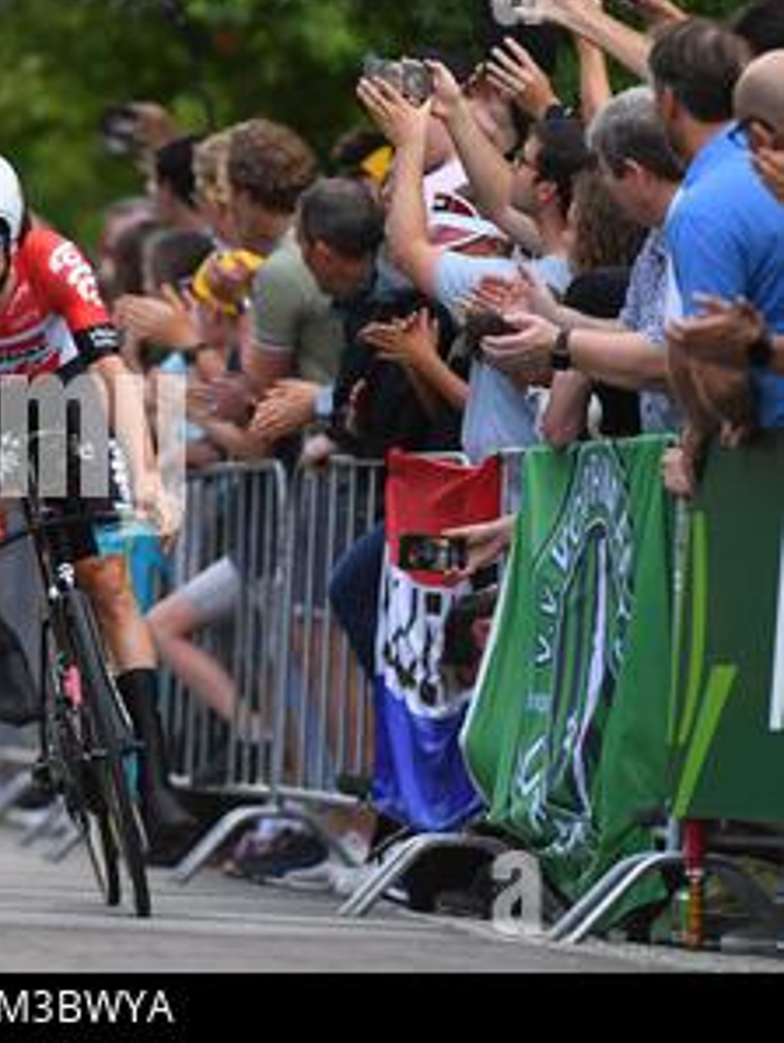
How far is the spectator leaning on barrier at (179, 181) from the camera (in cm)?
1773.4
